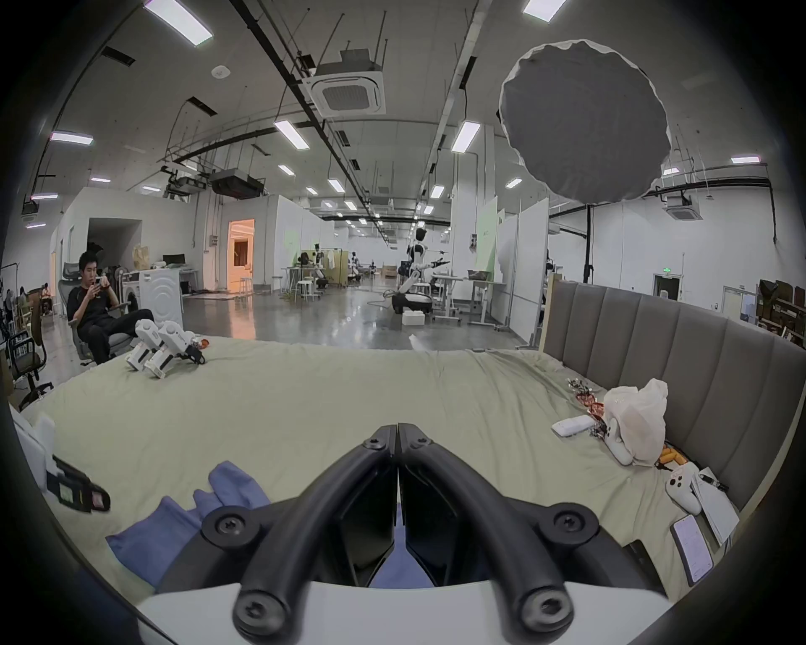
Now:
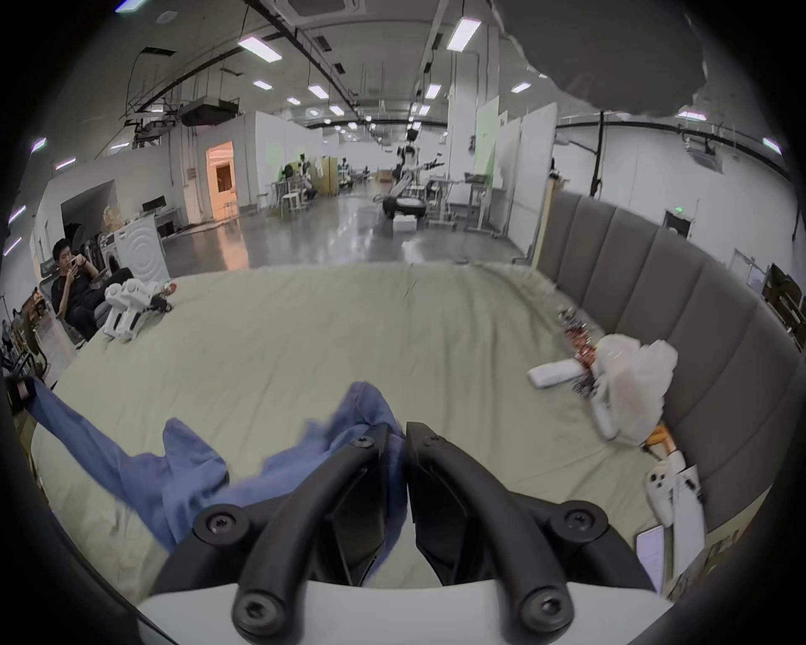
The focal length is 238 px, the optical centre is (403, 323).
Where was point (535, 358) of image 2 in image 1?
[556, 417]
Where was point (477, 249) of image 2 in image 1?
[482, 341]
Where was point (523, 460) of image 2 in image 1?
[562, 487]
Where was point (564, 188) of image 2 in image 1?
[563, 278]
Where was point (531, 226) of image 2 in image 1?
[531, 317]
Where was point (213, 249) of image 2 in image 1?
[223, 319]
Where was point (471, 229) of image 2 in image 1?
[474, 322]
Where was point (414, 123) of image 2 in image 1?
[418, 222]
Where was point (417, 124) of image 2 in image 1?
[421, 222]
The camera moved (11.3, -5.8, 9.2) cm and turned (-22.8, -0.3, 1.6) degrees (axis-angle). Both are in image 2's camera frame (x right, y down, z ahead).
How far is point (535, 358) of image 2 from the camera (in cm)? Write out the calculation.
Match in image 1: (556, 417)
Lens distortion: too large to triangulate
Depth by eye ≈ 46.4 cm
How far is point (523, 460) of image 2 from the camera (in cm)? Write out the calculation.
Match in image 1: (562, 487)
Lens distortion: too large to triangulate
Depth by eye ≈ 29.1 cm
